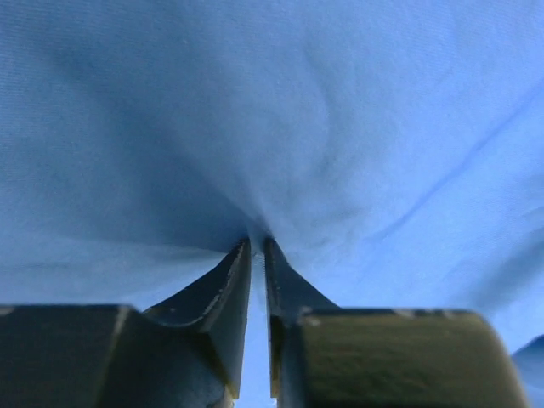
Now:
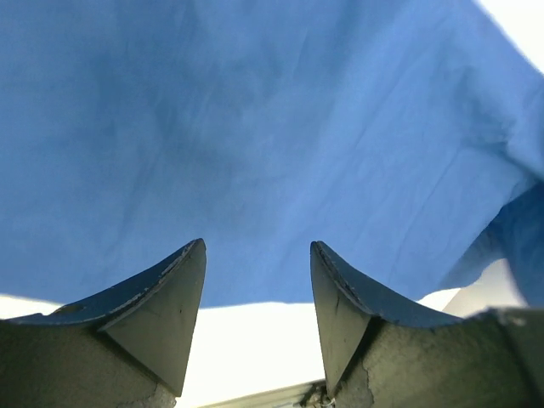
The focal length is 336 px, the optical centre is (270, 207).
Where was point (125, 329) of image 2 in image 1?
on the gripper
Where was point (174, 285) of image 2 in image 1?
on the gripper
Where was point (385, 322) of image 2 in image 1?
on the gripper
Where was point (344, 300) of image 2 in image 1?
on the gripper
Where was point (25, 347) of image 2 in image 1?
on the gripper
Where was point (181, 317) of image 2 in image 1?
on the gripper
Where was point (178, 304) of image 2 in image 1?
on the gripper
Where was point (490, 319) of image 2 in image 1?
on the gripper
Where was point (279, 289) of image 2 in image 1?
out of view
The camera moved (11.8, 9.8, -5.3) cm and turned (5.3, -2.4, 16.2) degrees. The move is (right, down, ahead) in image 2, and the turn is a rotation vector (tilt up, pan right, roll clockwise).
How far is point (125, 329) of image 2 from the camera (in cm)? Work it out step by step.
In image 1: it moves with the camera, so can't triangulate
Depth ≈ 6.9 cm
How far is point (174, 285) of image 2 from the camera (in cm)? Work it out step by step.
In image 1: it moves with the camera, so can't triangulate
Depth ≈ 10.3 cm
